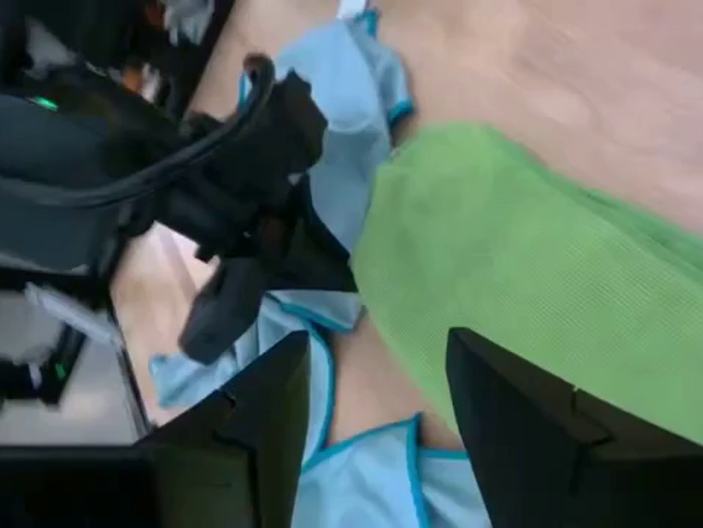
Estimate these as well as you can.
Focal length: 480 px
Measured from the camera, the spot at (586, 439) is 0.060 metres away.
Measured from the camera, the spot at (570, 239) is 0.256 metres away.
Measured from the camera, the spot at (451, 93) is 0.321 metres away.
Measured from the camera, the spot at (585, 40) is 0.264 metres away.
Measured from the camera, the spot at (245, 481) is 0.055 metres away.
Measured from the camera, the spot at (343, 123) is 0.342 metres away.
